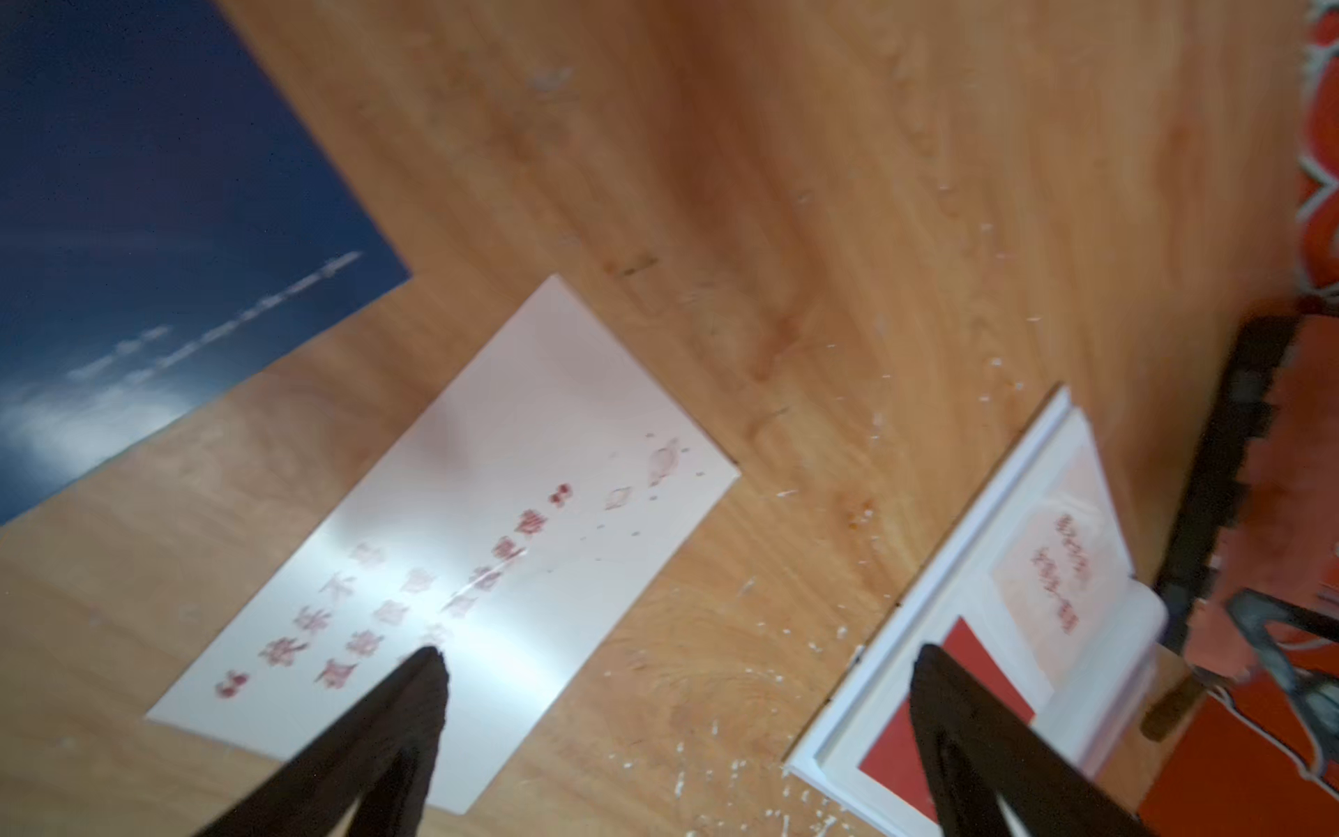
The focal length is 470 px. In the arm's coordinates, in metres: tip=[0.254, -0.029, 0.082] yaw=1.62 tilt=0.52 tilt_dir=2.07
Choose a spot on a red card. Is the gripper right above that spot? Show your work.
Red card: pixel (890, 765)
Where the gripper would land: (582, 525)
Gap right in the image ≈ 0.161 m
Gap up in the image ≈ -0.172 m
Image right, in the arm's axes = (cos(yaw), sin(yaw)) = (cos(1.62), sin(1.62)) = (-0.049, 0.999)
Image up, in the arm's axes = (-sin(yaw), cos(yaw)) = (-0.999, -0.049)
Move = gap right · image right + gap up · image up = 0.161 · (-0.049, 0.999) + (-0.172) · (-0.999, -0.049) = (0.164, 0.169) m
Target = tip + move = (0.254, -0.029) + (0.164, 0.169) = (0.418, 0.140) m
Distance to move = √(0.164² + 0.169²) = 0.235 m
Lined up (within 0.02 m)? 0.235 ≥ 0.02, so no
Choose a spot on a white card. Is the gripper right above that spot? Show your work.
White card: pixel (495, 545)
Where the gripper would land: (582, 525)
Gap right in the image ≈ -0.026 m
Gap up in the image ≈ 0.000 m
Image right, in the arm's axes = (cos(yaw), sin(yaw)) = (cos(1.62), sin(1.62)) = (-0.049, 0.999)
Image up, in the arm's axes = (-sin(yaw), cos(yaw)) = (-0.999, -0.049)
Move = gap right · image right + gap up · image up = -0.026 · (-0.049, 0.999) + 0.000 · (-0.999, -0.049) = (0.001, -0.026) m
Target = tip + move = (0.254, -0.029) + (0.001, -0.026) = (0.255, -0.055) m
Distance to move = √(0.001² + (-0.026)²) = 0.026 m
Lined up (within 0.02 m)? 0.026 ≥ 0.02, so no
